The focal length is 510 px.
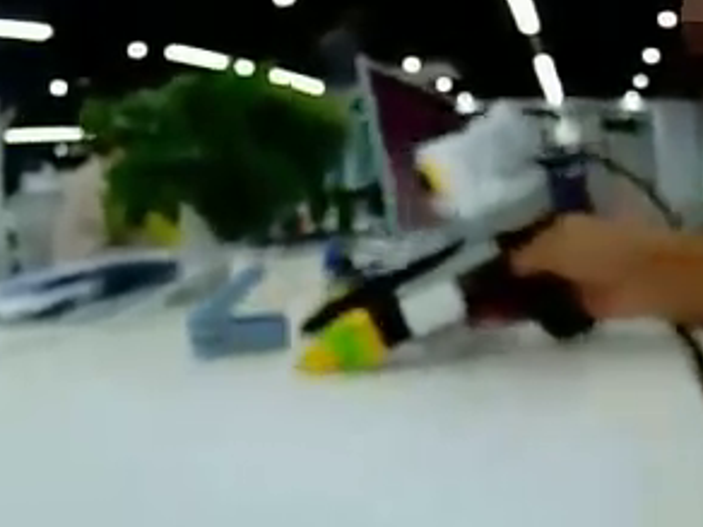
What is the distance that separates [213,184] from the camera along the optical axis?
0.500 m

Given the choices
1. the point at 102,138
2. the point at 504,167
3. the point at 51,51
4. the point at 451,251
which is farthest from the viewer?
the point at 51,51

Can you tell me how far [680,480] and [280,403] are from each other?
0.191m

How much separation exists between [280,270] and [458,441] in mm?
331

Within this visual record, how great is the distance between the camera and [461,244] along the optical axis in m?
0.317

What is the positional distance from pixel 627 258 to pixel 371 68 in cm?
41.8

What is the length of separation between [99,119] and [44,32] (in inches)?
187.30

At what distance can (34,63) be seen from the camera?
176.35 inches

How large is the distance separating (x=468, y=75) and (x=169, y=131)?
528.7 cm

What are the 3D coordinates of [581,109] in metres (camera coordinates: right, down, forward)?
(2.451, -1.729, 5.018)

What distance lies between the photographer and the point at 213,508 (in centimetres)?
16.0

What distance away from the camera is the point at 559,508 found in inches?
5.73

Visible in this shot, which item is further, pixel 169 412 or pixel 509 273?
pixel 509 273

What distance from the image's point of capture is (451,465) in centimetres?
18.2

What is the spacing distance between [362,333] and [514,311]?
9.9 cm

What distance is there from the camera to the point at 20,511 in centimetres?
15.2

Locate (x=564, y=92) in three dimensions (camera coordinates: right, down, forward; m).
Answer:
(2.288, -1.924, 5.081)

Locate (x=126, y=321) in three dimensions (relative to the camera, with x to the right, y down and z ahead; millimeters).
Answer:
(-223, 52, 473)

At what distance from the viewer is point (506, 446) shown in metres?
0.192

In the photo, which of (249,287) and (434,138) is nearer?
(249,287)

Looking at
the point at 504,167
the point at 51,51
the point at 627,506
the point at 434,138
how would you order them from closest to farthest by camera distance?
the point at 627,506 → the point at 504,167 → the point at 434,138 → the point at 51,51

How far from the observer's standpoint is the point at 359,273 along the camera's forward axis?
2.017ft

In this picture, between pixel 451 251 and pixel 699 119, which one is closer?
pixel 451 251
